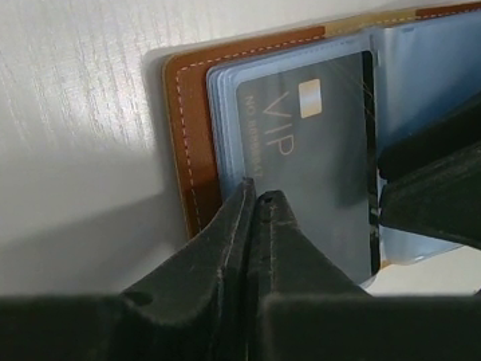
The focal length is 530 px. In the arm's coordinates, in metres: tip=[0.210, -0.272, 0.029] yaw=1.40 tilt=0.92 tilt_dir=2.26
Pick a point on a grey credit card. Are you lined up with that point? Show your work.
Grey credit card: at (306, 117)
Where the gripper would land, going straight down: (231, 189)
Offset right in the image ≈ 0.021 m
Offset up in the image ≈ 0.021 m
Image right, in the arm's axes = (cos(yaw), sin(yaw)) = (cos(1.40), sin(1.40)) = (0.170, 0.985)
Image up, in the arm's axes = (-sin(yaw), cos(yaw)) = (-0.985, 0.170)
Move = offset right * image right + offset up * image up = 0.021 * (0.170, 0.985) + 0.021 * (-0.985, 0.170) = (-0.017, 0.024) m
New position = tip + move = (0.210, -0.272) + (-0.017, 0.024) = (0.193, -0.248) m
Length of the move = sqrt((-0.017)^2 + 0.024^2) = 0.029 m
Lined up (within 0.02 m)? 0.029 >= 0.02, so no
